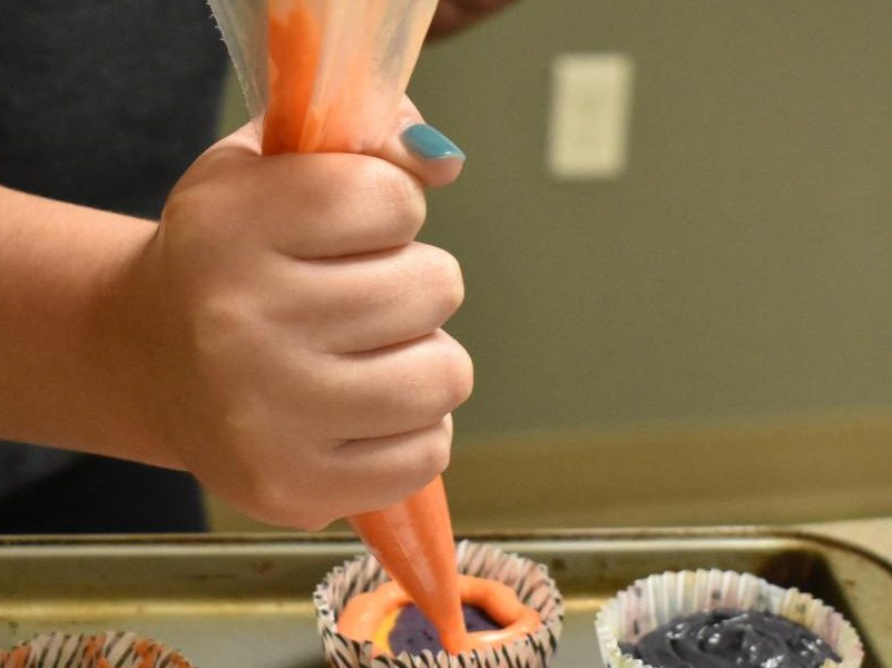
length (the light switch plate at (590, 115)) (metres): 0.11
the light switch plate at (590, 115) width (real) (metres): 0.07
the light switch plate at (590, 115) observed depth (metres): 2.40
